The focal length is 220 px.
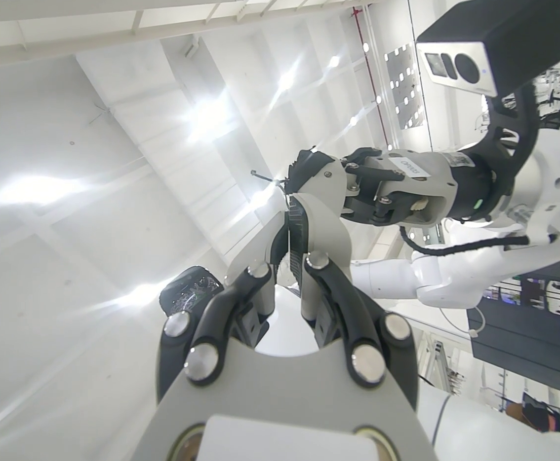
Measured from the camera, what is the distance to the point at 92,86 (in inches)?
84.16

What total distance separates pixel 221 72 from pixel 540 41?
11.383 ft

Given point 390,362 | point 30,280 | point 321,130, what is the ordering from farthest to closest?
point 321,130, point 30,280, point 390,362

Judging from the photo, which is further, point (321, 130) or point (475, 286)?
point (321, 130)

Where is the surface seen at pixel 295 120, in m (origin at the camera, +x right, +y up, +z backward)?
(0.287, 1.997, -3.745)

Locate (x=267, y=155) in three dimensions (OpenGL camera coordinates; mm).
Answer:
(-179, 1189, -3319)

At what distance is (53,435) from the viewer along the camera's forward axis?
2.31 m

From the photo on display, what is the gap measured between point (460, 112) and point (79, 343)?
7.50m

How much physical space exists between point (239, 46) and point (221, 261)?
3.18 m

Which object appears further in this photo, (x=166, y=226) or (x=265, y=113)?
(x=265, y=113)

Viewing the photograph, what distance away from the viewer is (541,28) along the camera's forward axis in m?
0.09

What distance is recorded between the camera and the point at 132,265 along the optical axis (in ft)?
8.43

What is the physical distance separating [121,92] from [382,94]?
5692 millimetres

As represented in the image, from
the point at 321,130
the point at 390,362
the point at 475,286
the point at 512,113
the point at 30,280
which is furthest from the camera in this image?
the point at 321,130

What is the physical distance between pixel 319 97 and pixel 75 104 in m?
3.69

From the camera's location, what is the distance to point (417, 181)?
0.17 m

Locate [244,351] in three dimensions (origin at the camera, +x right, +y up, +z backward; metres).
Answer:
(-0.011, -0.037, -0.073)

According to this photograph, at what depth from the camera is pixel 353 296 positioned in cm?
8.2

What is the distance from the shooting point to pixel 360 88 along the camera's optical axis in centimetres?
485.9

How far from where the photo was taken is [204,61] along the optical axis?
8.852 ft

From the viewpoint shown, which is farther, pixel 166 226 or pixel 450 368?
pixel 450 368

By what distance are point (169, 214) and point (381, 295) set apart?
9.217ft

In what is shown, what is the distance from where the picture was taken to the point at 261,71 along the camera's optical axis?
3236 millimetres
